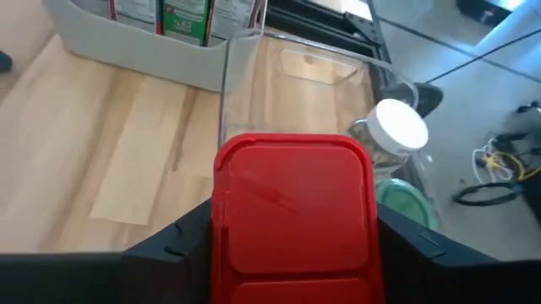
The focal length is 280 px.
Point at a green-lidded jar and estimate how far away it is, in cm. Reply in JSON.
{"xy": [404, 203], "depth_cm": 17.3}
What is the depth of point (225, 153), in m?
0.078
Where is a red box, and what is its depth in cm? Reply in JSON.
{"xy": [294, 210], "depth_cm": 7.5}
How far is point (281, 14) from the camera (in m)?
0.399
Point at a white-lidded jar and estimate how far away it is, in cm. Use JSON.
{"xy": [397, 127], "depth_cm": 19.4}
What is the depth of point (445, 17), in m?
2.988
